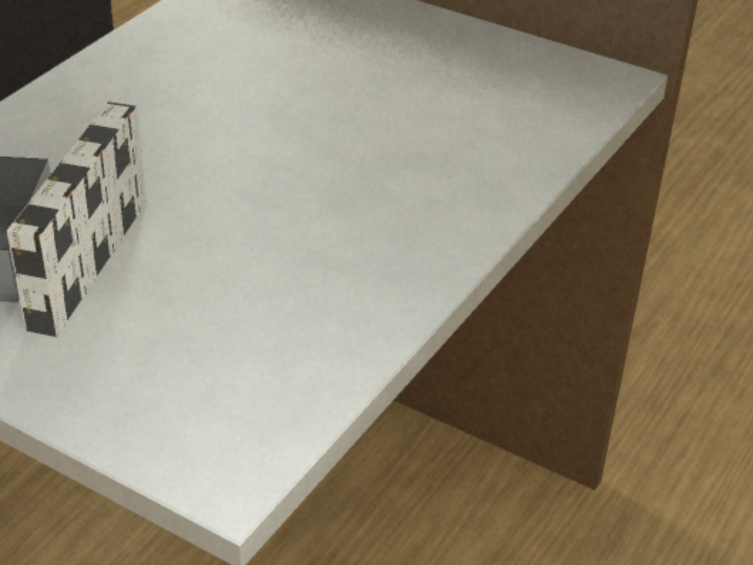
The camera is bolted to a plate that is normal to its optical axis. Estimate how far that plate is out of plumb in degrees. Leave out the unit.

39

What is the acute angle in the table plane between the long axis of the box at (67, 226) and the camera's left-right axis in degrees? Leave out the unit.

75

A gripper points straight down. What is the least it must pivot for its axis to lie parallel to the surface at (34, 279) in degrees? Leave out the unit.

0

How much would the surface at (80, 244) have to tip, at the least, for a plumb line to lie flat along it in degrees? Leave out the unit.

0

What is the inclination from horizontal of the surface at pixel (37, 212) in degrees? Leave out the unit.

0

